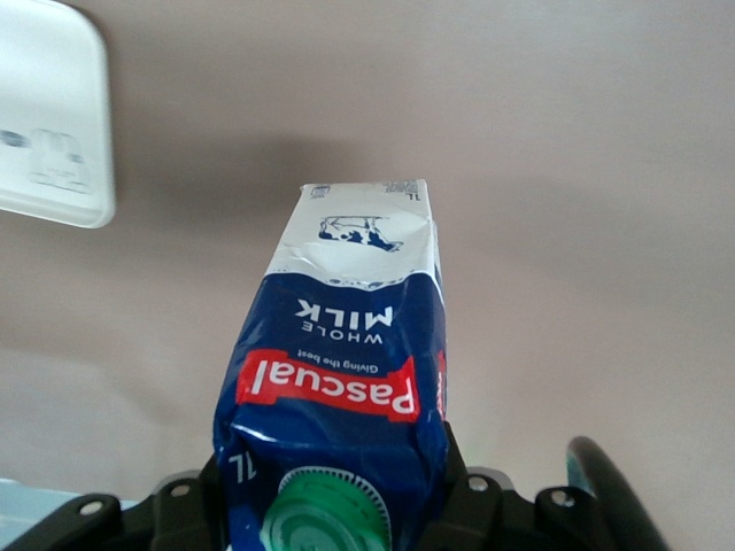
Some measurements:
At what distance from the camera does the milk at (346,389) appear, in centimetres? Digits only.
12.2
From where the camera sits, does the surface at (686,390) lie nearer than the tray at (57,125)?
No.
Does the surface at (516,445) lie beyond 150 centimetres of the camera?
No.
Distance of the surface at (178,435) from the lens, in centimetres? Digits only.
68.9
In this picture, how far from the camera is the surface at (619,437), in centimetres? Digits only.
62.9
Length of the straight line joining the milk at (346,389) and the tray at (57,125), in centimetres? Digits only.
48.4
